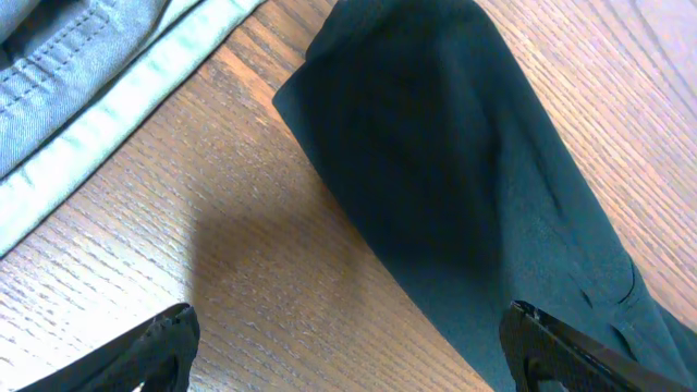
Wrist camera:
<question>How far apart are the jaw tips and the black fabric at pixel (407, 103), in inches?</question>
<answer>4.5 in in a straight line.</answer>
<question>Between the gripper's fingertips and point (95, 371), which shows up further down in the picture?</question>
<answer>In the picture, point (95, 371) appears further down.</answer>
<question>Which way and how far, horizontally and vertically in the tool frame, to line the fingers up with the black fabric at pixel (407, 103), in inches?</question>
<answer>Move 1.1 in right and 1.4 in up.</answer>
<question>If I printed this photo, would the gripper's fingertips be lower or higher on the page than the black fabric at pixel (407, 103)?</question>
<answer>The gripper's fingertips are lower in the photo.</answer>
